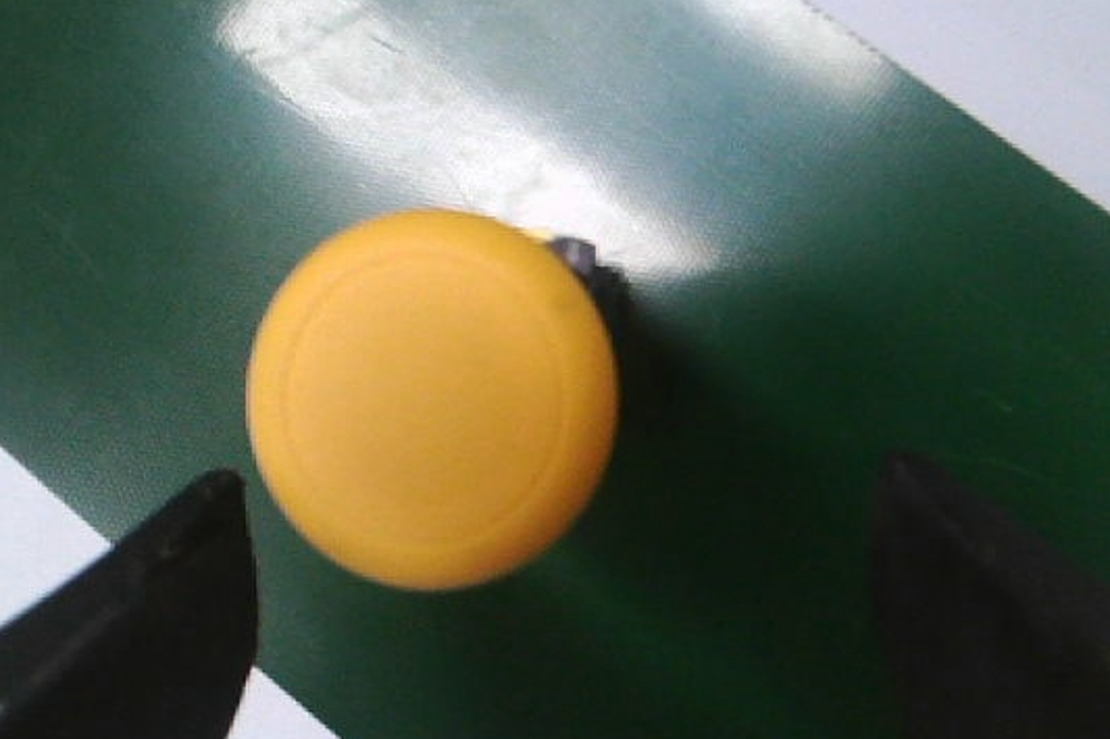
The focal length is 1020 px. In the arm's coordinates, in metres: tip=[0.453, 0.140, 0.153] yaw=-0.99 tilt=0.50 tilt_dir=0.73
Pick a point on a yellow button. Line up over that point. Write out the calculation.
Yellow button: pixel (434, 396)
Where the gripper would land: (582, 544)
Error right in the image ≈ -0.014 m
Error up in the image ≈ 0.017 m
Image right, in the arm's axes = (cos(yaw), sin(yaw)) = (cos(-0.99), sin(-0.99)) = (0.549, -0.836)
Image up, in the arm's axes = (-sin(yaw), cos(yaw)) = (0.836, 0.549)
Move = error right × image right + error up × image up = -0.014 × (0.549, -0.836) + 0.017 × (0.836, 0.549) = (0.007, 0.021) m
New position = tip + move = (0.453, 0.140) + (0.007, 0.021) = (0.460, 0.161) m
Length of the move = √(0.007² + 0.021²) = 0.022 m
Lined up already (within 0.02 m)? 0.022 ≥ 0.02, so no
